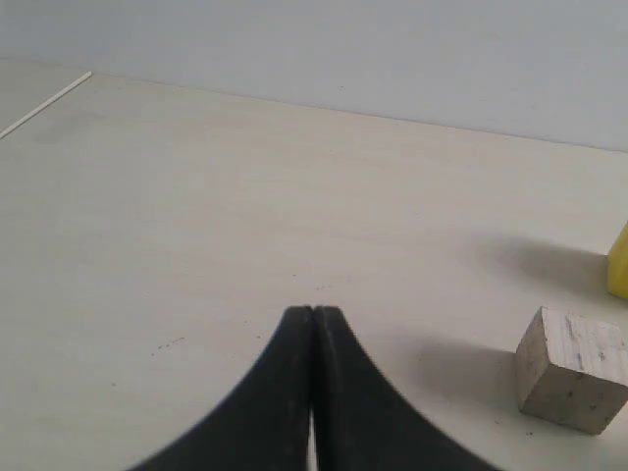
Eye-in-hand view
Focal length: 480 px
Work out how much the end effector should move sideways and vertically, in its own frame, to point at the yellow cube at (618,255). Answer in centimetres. 27 centimetres to the right; 11 centimetres down
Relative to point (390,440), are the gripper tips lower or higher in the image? higher
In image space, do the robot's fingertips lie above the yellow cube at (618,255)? no
